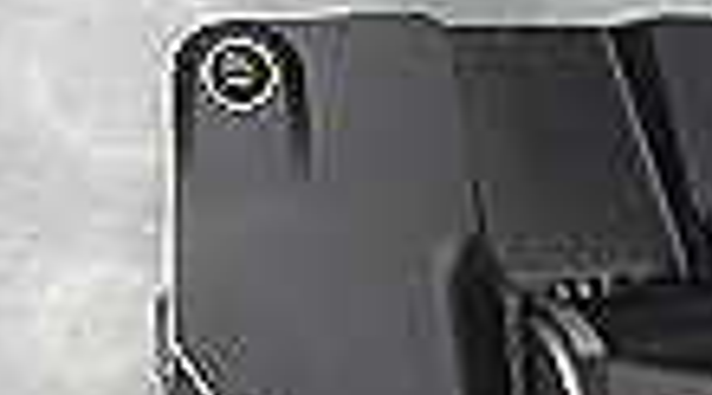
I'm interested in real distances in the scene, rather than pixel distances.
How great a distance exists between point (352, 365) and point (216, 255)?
123 millimetres

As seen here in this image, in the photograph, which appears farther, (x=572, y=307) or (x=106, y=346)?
(x=106, y=346)

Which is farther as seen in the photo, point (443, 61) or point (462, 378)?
point (443, 61)

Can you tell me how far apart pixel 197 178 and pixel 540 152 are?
0.293 meters

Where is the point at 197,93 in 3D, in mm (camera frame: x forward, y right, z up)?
(437, -117, 77)

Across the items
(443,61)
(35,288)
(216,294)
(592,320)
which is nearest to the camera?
(592,320)

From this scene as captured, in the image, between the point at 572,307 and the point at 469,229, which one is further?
the point at 469,229

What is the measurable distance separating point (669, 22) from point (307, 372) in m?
0.446

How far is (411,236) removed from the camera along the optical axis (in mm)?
439

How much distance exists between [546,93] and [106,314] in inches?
21.68

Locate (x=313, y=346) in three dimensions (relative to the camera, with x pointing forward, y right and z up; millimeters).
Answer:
(415, -29, -104)

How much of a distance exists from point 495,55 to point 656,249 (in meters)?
0.223

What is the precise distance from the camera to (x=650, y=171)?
52.0 cm

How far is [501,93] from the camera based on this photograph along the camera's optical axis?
52.7 centimetres

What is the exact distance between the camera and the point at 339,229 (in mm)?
435

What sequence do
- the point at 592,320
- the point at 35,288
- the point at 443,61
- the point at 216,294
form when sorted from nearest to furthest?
the point at 592,320, the point at 216,294, the point at 443,61, the point at 35,288

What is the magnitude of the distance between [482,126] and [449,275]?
151 millimetres

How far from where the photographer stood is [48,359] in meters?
0.695

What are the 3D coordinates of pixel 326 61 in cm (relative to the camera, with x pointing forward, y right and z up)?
(46.2, -2.3, 10.8)

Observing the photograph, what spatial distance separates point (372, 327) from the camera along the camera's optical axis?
420mm

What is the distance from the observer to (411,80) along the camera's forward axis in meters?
0.469

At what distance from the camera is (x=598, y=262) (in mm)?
493

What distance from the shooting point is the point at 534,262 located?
0.484 m
